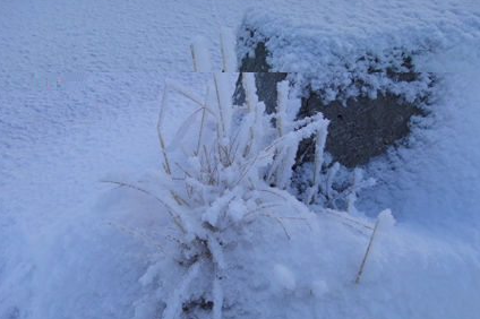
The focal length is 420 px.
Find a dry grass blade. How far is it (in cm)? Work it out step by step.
Location: (367, 252)
Edge pixels: (356, 283), (378, 220)
Span in the image = sqrt((378 - 356)^2 + (283 - 220)^2) = 67 px
True span: about 9.6 cm
Depth = focal length * true span / span in the image = 420 * 9.6 / 67 = 60.2 cm
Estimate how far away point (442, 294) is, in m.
0.607
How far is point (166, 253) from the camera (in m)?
0.615
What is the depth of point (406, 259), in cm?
62.6
